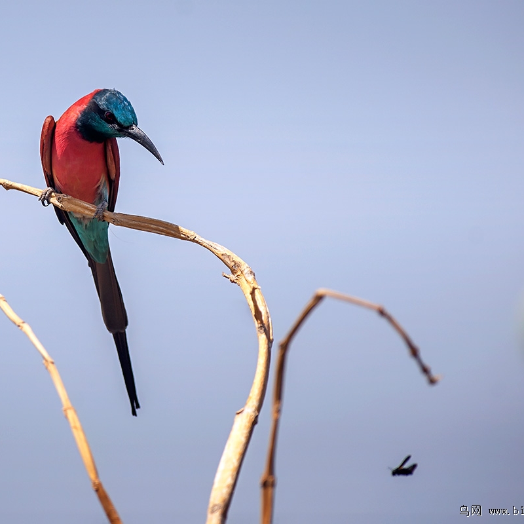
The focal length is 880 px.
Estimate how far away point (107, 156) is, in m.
0.76
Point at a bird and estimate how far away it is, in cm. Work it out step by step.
Location: (95, 185)
Edges: (83, 98), (132, 414)
Span in pixels = √((132 − 83)² + (414 − 98)²) = 320 px
True span ≈ 27.0 cm
Depth = focal length × true span ÷ span in pixels = 880 × 27.0 ÷ 320 = 74.2 cm
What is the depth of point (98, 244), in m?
0.73
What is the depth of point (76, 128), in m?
0.74
